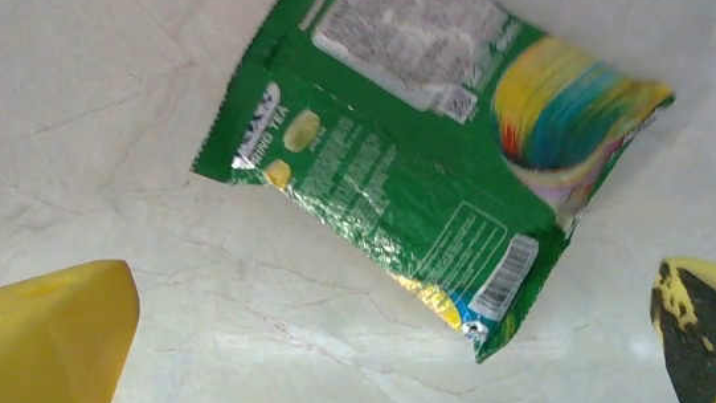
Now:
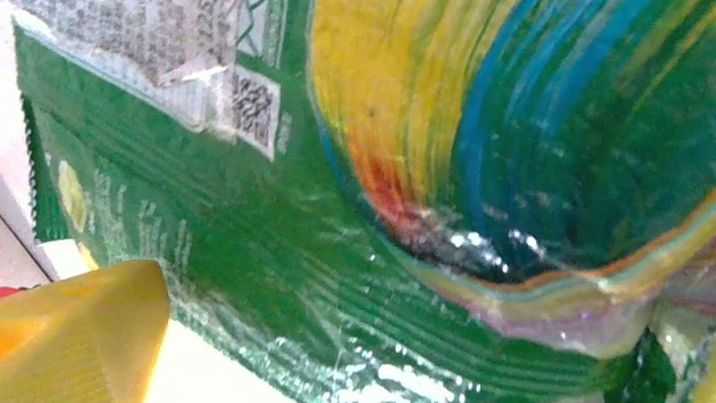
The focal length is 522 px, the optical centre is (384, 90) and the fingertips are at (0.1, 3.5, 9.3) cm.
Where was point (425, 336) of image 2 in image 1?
[503, 190]
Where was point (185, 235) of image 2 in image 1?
[393, 152]
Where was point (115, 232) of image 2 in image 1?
[338, 149]
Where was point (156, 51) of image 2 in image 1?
[411, 76]
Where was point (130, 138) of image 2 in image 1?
[377, 107]
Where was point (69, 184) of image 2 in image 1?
[304, 124]
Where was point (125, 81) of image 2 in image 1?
[382, 83]
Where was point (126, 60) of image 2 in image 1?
[390, 71]
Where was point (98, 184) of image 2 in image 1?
[342, 124]
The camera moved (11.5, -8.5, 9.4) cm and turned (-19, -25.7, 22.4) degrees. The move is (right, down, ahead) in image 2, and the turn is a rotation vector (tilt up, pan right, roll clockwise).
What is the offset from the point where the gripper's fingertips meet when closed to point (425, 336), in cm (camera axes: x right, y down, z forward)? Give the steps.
In image 1: (503, 190)
Lens distortion: small
With the camera's turn undone = (503, 190) rotated by (19, 25.7, -22.4) degrees = (800, -103)
Parallax in y = -103 - 336 = -439 px
Pixels from centre = -103 - 90 = -193 px
Depth = (focal length * move down - pixels from centre * move ahead) / parallax = (522 * (-8.5) - (-193) * 9.4) / (-439) = (-4437 - (-1814.2)) / (-439) = -2622.8 / (-439) = 6.0 cm
Right of the camera = (x - centre x) * depth / focal length = (425 - 384) * 6.0 / 522 = 0.5 cm
Down from the camera = (y - centre y) * depth / focal length = (336 - 90) * 6.0 / 522 = 2.8 cm
Offset = (right, down, depth) - fingertips = (0.5, 2.8, 6.0) - (0.1, 3.5, 9.3) = (0.4, -0.7, -3.3) cm
If I closed now, would that point be between the fingertips? no
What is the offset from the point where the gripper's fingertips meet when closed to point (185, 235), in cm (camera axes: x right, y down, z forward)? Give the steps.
In image 1: (393, 152)
Lens distortion: small
With the camera's turn undone = (393, 152) rotated by (19, 25.7, -22.4) degrees = (635, -86)
Parallax in x = 635 - 185 = 450 px
Pixels from centre = 635 - 384 = 251 px
Depth = (focal length * move right - pixels from centre * move ahead) / parallax = (522 * 11.5 - 251 * 9.4) / 450 = (6003 - 2359.4) / 450 = 3643.6 / 450 = 8.1 cm
Right of the camera = (x - centre x) * depth / focal length = (185 - 384) * 8.1 / 522 = -3.1 cm
Down from the camera = (y - centre y) * depth / focal length = (235 - 90) * 8.1 / 522 = 2.2 cm
Offset = (right, down, depth) - fingertips = (-3.1, 2.2, 8.1) - (0.1, 3.5, 9.3) = (-3.2, -1.3, -1.2) cm
If I closed now, would that point be between the fingertips? maybe
